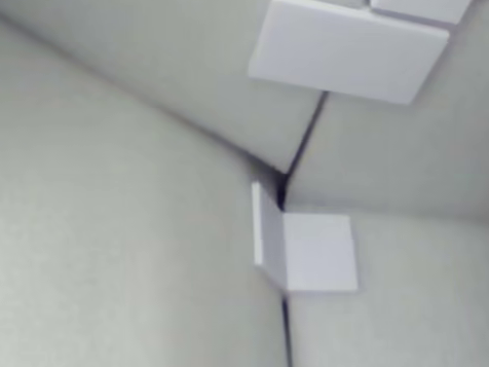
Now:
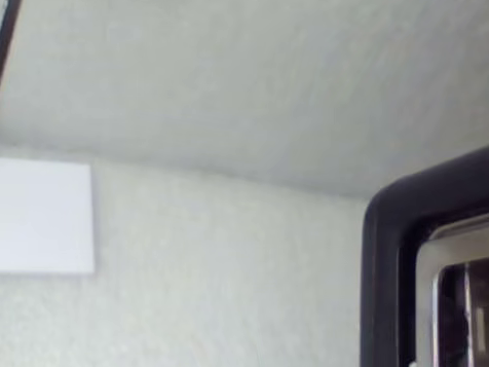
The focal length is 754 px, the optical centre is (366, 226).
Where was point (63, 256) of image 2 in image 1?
[338, 279]
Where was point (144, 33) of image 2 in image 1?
[393, 131]
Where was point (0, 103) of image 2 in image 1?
[295, 178]
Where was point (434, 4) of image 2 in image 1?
out of view
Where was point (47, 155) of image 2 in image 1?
[323, 210]
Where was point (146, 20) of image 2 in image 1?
[395, 123]
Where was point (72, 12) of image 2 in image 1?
[349, 123]
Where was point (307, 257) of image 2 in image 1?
out of view
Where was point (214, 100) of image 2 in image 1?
[435, 168]
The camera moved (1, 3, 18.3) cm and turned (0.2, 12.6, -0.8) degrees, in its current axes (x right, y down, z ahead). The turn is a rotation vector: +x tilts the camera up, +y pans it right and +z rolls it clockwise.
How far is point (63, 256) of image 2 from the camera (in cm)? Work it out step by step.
Same point in image 1: (338, 279)
Lens distortion: small
Corrected for the turn = (338, 279) rotated by (-0.2, -12.6, 0.8) degrees = (167, 282)
Shift in x = 167 - 63 = 104 px
Pixels from centre = 167 - 366 = -199 px
Depth = (focal length · move right - pixels from centre · move ahead) / shift = (754 · 1 - (-199) · 18.3) / 104 = (754 - (-3641.7)) / 104 = 4395.7 / 104 = 42.3 cm
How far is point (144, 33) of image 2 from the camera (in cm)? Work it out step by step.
Same point in image 1: (393, 131)
Lens distortion: small
Corrected for the turn = (393, 131) rotated by (-0.2, -12.6, 0.8) degrees = (227, 131)
Shift in y = 131 - 33 = 98 px
Pixels from centre = 131 - 226 = -95 px
Depth = (focal length · move down - pixels from centre · move ahead) / shift = (754 · 3 - (-95) · 18.3) / 98 = (2262 - (-1738.5)) / 98 = 4000.5 / 98 = 40.8 cm
